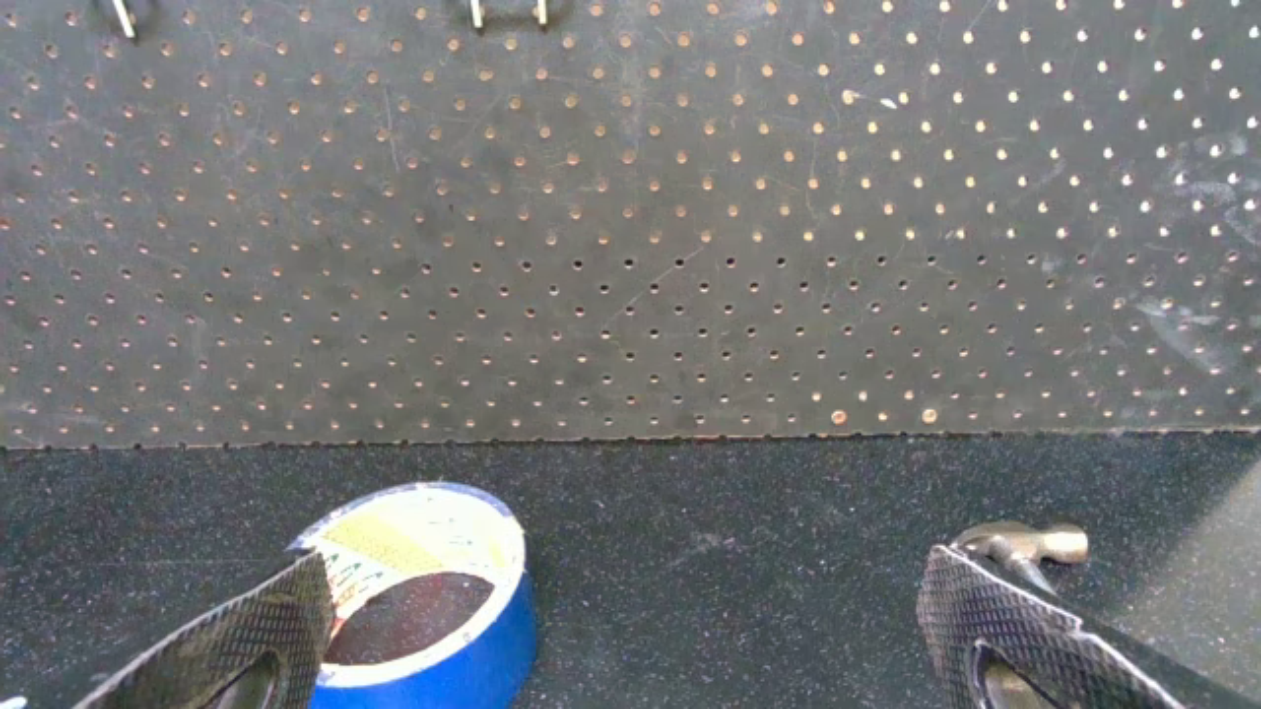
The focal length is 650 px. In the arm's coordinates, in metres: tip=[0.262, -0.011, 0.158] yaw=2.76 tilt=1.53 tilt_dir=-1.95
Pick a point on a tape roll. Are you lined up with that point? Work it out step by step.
Tape roll: pixel (426, 589)
Spot straight below the gripper: below the picture
Error right in the picture ≈ -0.091 m
Error up in the picture ≈ 0.117 m
Picture right, in the arm's axes = (cos(yaw), sin(yaw)) = (cos(2.76), sin(2.76)) = (-0.928, 0.372)
Picture up, in the arm's axes = (-sin(yaw), cos(yaw)) = (-0.372, -0.928)
Move = error right × picture right + error up × picture up = -0.091 × (-0.928, 0.372) + 0.117 × (-0.372, -0.928) = (0.041, -0.142) m
New position = tip + move = (0.262, -0.011) + (0.041, -0.142) = (0.303, -0.153) m
Length of the move = √(0.041² + (-0.142)²) = 0.148 m
Lined up (within 0.02 m)? 0.148 ≥ 0.02, so no
